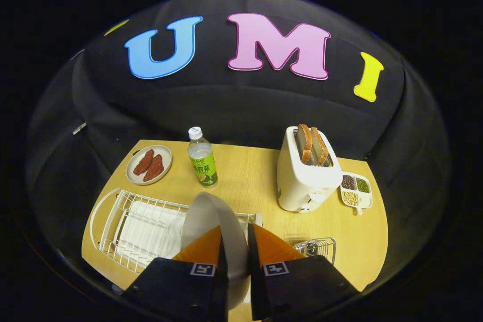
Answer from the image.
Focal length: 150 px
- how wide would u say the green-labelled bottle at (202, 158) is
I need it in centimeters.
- My estimate is 5.4 centimeters.
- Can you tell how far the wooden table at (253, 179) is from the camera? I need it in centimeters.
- 45.4 centimeters or so.
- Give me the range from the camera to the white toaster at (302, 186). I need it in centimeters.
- About 27.0 centimeters from the camera.
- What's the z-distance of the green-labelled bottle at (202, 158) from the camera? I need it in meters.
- The green-labelled bottle at (202, 158) sits about 0.324 meters away.
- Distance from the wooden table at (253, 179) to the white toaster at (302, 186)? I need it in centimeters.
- Estimated: 20.2 centimeters.
